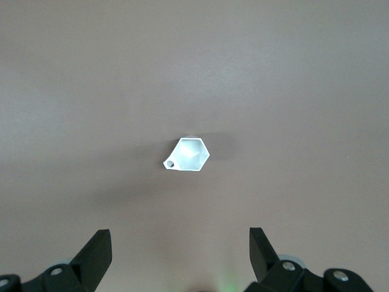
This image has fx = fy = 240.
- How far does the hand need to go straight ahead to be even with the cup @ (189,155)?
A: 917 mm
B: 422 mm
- B
